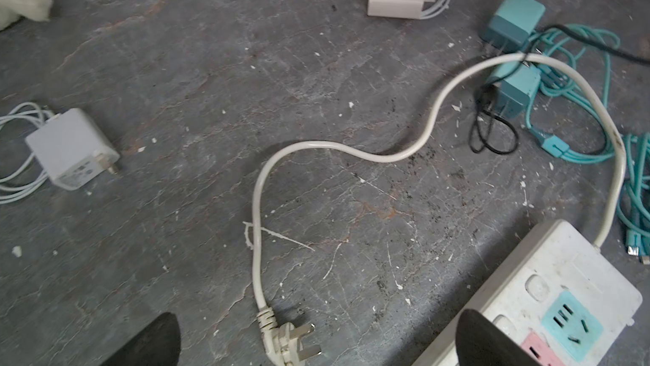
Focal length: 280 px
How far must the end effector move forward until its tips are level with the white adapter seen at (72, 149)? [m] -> 0.173 m
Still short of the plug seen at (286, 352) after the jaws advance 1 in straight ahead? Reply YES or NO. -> YES
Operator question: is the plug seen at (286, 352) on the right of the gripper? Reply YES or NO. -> NO
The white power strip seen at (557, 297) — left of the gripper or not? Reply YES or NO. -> NO
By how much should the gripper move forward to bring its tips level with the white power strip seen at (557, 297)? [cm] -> 9.0 cm
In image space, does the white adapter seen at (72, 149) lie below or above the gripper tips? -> above
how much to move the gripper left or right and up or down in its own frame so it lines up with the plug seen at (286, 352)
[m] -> left 0.022 m, down 0.116 m
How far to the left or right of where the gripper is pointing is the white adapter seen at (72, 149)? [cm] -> left 21.5 cm
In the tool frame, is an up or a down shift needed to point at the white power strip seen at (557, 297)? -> down
